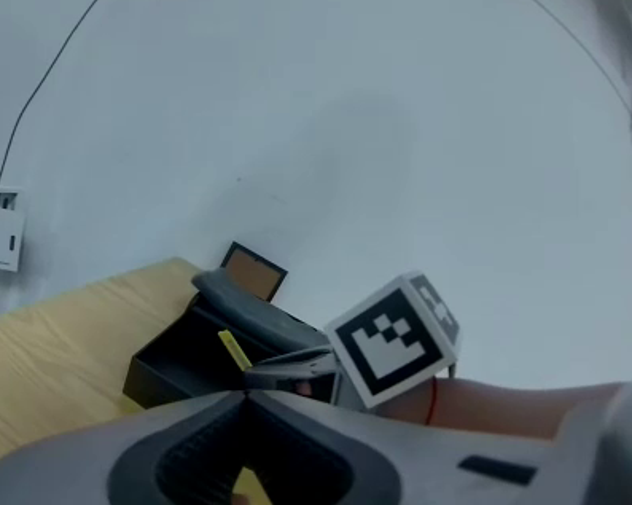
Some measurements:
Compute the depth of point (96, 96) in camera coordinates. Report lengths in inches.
The camera is 17.4 in from point (96, 96).

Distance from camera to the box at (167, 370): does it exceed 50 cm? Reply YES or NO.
NO

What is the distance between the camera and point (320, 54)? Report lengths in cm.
I'd estimate 51.6 cm.

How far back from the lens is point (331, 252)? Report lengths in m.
That's 0.581 m.

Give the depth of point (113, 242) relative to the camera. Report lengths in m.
Depth: 0.515 m.

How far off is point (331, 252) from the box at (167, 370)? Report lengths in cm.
It comes to 43.5 cm.

